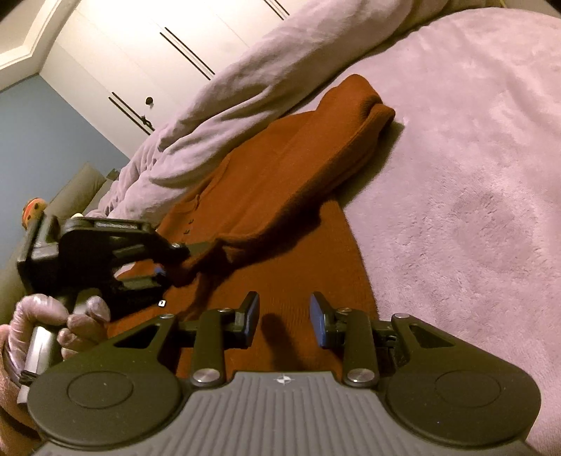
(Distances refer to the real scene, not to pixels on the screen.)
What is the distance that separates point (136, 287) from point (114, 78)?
2579 millimetres

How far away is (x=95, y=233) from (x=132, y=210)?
534mm

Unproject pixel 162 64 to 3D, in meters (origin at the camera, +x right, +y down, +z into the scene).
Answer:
(-1.057, -1.499, 1.714)

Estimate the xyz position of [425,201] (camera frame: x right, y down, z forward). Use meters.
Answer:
(0.085, -0.021, 0.140)

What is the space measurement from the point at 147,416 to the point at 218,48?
2.342 metres

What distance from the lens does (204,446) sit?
0.034 metres

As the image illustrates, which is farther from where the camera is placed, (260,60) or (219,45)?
(219,45)

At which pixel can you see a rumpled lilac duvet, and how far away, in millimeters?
(245, 81), 416 millimeters

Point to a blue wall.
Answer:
(42,133)

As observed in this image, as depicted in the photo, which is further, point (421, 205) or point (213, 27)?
point (213, 27)

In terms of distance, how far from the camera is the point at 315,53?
0.365 m

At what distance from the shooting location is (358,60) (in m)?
0.374

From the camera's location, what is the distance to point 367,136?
0.554 ft

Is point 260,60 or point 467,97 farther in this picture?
point 260,60

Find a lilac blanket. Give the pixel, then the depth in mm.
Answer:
(456, 175), 132 mm

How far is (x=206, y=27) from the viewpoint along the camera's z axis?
1.543m

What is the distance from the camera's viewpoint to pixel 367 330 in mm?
79

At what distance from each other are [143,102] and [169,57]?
50.8 centimetres

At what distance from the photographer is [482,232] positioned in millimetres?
105

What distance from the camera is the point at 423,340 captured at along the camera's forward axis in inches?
2.91
